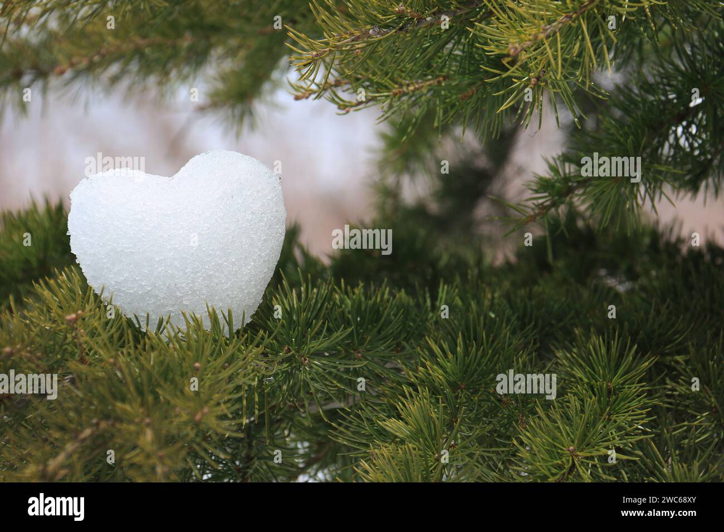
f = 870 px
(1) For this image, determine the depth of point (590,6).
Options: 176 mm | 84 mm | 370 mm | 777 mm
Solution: 370 mm
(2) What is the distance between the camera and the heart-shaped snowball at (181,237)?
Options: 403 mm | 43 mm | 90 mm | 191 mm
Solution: 403 mm
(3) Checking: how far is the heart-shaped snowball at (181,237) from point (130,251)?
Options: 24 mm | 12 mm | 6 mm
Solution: 24 mm
